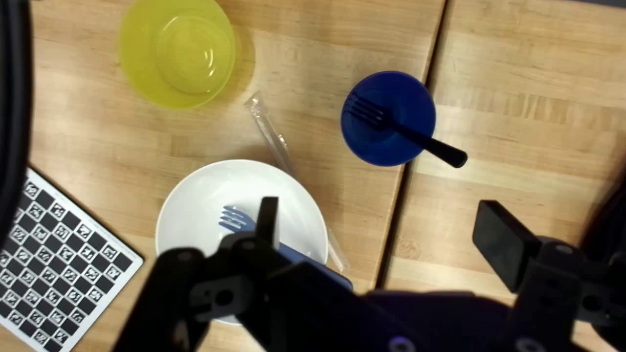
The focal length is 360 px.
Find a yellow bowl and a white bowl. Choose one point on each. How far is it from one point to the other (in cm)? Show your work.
Yellow bowl: pixel (177, 35), depth ~ 39.6 cm
White bowl: pixel (233, 182), depth ~ 40.0 cm
Offset in the image plane ~ 17.3 cm
Depth offset = 40.0 - 39.6 = 0.4 cm
Distance = sqrt(offset in the image plane**2 + depth offset**2) = sqrt(17.3**2 + 0.4**2) = 17.3 cm
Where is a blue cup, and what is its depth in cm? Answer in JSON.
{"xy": [390, 88], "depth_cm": 35.9}
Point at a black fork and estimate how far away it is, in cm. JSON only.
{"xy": [372, 114], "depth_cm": 38.8}
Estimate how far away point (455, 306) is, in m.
0.092
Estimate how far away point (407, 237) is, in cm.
43.0
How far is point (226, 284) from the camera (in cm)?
11.2
